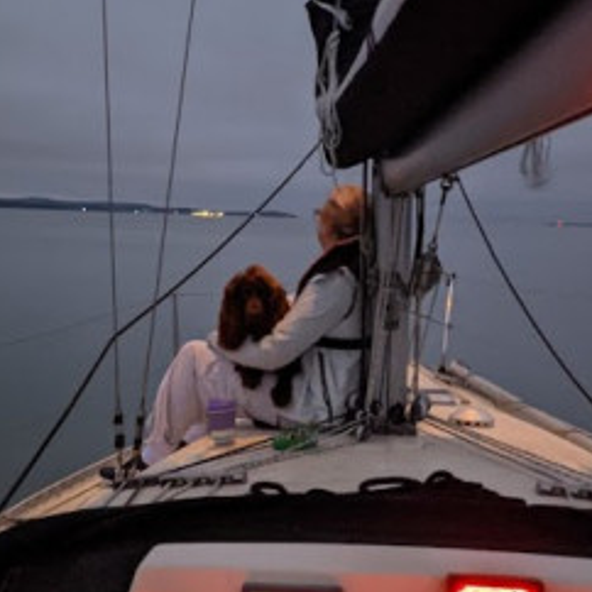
What's the overall length of the person sitting on deck (m)? Answer in a sentence.
=> Based on the photo, the length of the person sitting on deck is estimated at 1.02 metres.
